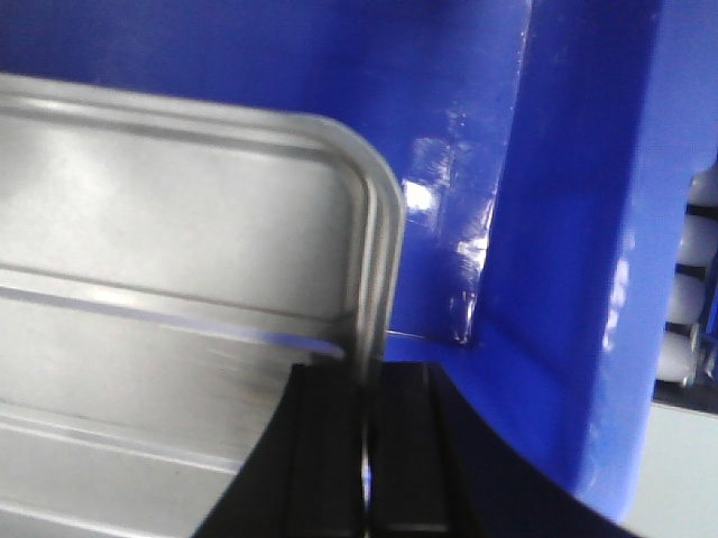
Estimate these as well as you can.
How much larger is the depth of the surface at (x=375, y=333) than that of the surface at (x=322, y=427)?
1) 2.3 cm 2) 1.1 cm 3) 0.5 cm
1
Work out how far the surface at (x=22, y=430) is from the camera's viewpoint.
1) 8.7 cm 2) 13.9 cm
2
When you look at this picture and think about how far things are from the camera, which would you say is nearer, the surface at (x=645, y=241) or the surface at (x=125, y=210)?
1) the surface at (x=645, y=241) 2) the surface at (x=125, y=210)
2
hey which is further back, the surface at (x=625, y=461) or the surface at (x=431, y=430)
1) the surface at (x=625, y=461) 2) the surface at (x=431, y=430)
1
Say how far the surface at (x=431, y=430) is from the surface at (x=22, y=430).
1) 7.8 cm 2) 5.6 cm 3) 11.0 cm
3
